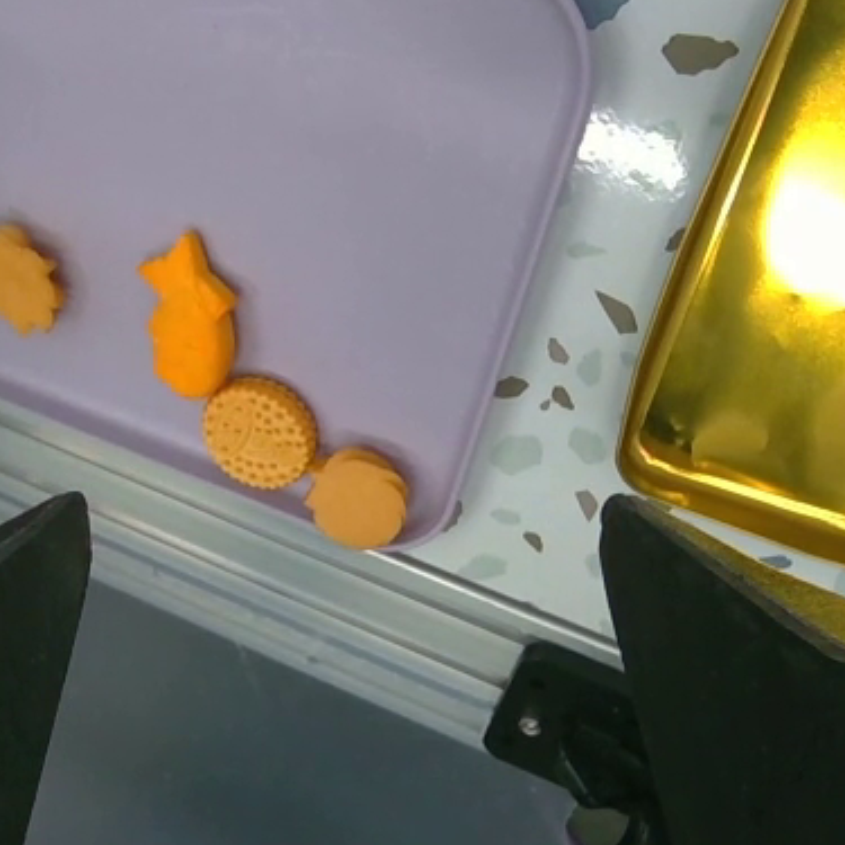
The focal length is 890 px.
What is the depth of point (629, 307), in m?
0.285
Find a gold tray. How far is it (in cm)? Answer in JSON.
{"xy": [841, 397], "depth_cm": 27.4}
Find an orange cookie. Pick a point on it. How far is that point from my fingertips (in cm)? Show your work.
Where the fingertips would meet: at (343, 513), depth: about 14.9 cm
Orange cookie: at (260, 431), depth: about 34.7 cm
Forward = object depth - fingertip depth = 34.7 - 14.9 = 19.8 cm
Right of the fingertips: about -3.4 cm
Down from the fingertips: about -0.8 cm
Distance = sqrt(forward^2 + right^2 + down^2) = sqrt(19.8^2 + (-3.4)^2 + (-0.8)^2) = 20.1 cm
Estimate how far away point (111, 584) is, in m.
0.441
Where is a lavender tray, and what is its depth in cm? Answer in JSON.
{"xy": [104, 52], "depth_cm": 30.1}
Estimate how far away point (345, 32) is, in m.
0.270
